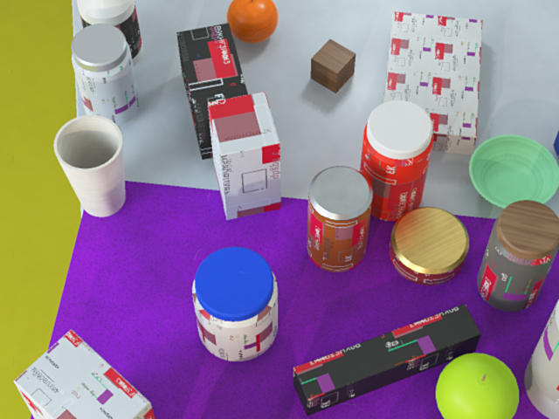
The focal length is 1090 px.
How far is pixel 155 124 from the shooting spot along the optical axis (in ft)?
4.318

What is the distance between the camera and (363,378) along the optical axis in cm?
109.5

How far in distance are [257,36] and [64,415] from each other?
0.574 meters

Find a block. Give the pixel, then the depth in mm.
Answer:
(333, 65), 1311 mm

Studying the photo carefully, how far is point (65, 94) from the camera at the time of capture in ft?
7.301

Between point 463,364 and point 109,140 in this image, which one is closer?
point 463,364

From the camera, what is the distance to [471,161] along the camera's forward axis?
4.106ft

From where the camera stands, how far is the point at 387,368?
110.0cm

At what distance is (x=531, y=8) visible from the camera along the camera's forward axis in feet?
4.617

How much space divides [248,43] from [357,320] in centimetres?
40.6

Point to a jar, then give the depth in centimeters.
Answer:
(396, 157), 113.3 centimeters

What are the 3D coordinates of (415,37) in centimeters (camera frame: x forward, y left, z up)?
(133.6, -16.6, 21.0)

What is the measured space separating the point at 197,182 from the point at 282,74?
7.32 inches

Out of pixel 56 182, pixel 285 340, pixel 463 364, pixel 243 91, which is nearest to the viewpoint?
pixel 463 364

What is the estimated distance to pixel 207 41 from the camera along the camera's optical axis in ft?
4.202

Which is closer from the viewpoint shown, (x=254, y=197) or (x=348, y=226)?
(x=348, y=226)

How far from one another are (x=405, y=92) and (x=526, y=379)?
369 mm

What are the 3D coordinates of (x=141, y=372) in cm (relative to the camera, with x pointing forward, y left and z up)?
(115.0, 14.5, -17.1)

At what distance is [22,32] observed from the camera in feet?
7.581
